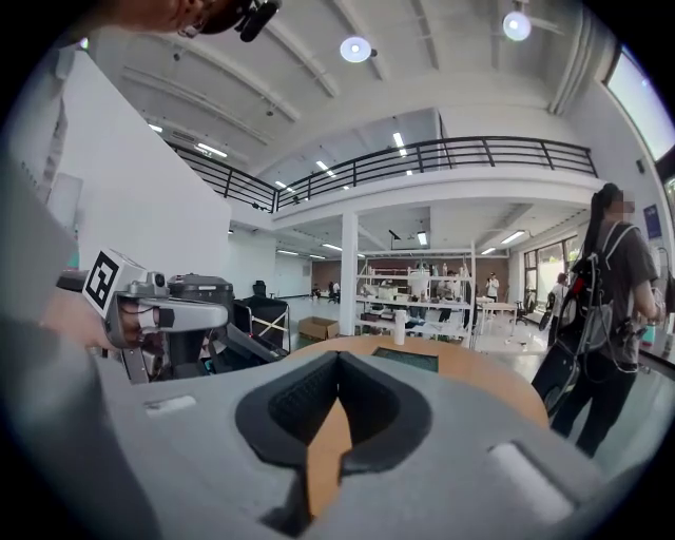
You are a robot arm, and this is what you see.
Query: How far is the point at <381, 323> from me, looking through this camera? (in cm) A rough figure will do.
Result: Approximately 263 cm.
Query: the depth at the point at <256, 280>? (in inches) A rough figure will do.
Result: Depth: 191 in.
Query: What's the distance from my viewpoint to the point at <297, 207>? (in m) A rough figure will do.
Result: Maybe 3.42 m.
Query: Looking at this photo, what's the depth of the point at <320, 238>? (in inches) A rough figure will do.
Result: That's 202 in.
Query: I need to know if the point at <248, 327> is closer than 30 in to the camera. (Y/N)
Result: N
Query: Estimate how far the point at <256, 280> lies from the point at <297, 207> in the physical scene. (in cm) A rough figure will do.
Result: Around 285 cm.
